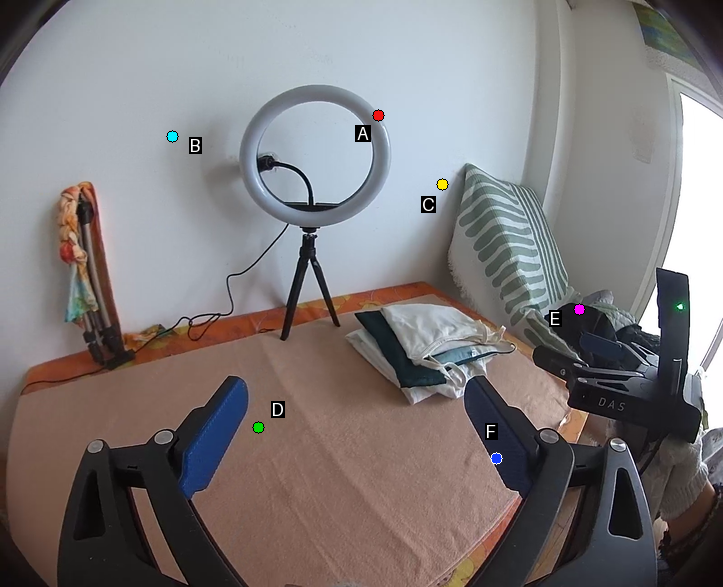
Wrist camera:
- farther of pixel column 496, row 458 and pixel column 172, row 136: pixel column 172, row 136
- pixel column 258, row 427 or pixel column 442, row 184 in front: pixel column 258, row 427
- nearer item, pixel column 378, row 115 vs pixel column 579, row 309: pixel column 378, row 115
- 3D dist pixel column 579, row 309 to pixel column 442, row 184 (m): 0.565
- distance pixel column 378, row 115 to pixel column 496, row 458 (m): 0.450
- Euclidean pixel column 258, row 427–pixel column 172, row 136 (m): 0.487
